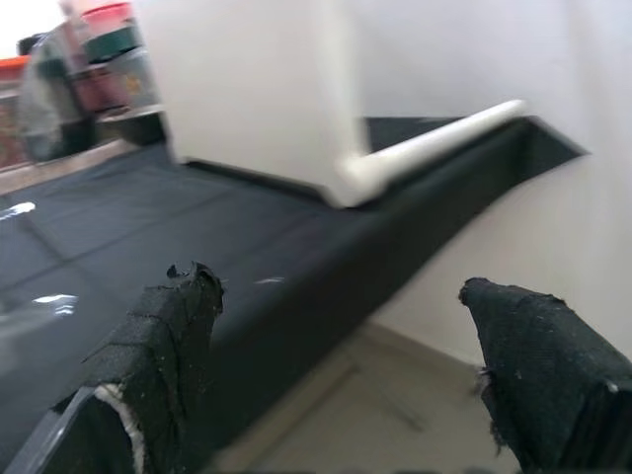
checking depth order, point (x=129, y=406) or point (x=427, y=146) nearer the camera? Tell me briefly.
point (x=129, y=406)

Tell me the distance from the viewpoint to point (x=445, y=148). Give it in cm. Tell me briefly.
Point (x=445, y=148) sits about 51.6 centimetres away.

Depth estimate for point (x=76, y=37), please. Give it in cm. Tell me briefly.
105.6 centimetres, roughly.

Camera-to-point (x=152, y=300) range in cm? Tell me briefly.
About 7.9 centimetres.

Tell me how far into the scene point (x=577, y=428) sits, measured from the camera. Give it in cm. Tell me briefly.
It's about 6.2 centimetres away.

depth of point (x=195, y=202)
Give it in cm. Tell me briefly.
Looks like 54.9 centimetres.

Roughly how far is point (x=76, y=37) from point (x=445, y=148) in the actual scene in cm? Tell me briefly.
My estimate is 105.6 centimetres.

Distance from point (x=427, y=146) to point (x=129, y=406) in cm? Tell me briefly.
approx 48.0 centimetres

